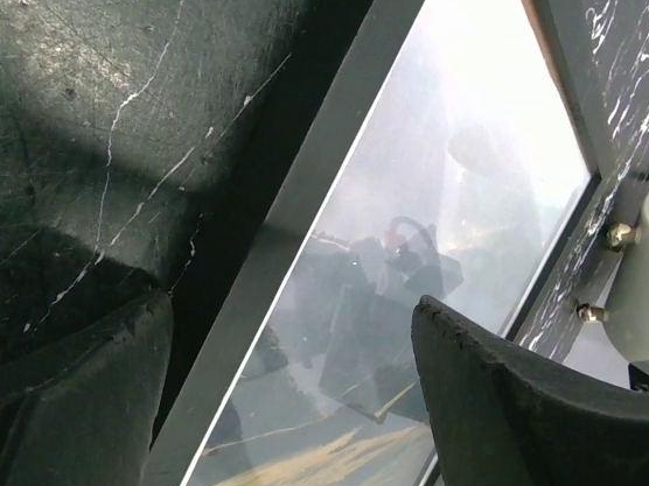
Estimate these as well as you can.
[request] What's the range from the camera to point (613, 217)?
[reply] 22.6 inches
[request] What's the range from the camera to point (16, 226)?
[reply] 4.3 inches
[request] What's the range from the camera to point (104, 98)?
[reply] 4.4 inches
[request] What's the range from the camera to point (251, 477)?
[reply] 8.4 inches
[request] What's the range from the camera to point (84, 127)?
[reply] 4.4 inches
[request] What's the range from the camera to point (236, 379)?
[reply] 6.4 inches
